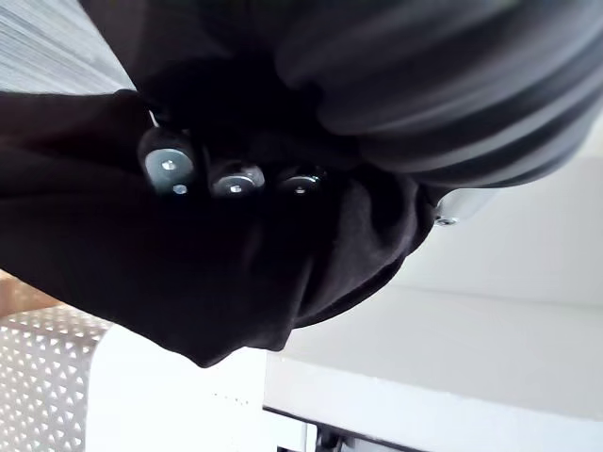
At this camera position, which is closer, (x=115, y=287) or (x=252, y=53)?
(x=252, y=53)

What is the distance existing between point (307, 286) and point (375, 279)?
26mm

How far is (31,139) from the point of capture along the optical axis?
3.46 inches

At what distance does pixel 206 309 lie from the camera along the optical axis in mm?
80

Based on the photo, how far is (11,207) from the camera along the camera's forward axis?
8.5 centimetres

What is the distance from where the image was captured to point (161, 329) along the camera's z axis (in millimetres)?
82

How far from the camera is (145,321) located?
8.2 centimetres

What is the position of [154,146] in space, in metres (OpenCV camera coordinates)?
(-0.038, -0.022, 0.069)

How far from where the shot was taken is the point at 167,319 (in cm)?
8.1

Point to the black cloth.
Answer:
[189,264]

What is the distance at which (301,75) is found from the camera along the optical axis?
0.06 meters

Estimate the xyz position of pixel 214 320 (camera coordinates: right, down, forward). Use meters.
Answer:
(-0.027, 0.024, 0.080)

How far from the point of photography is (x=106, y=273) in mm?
82

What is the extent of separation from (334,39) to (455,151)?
2.9cm

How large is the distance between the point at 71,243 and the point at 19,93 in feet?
0.21
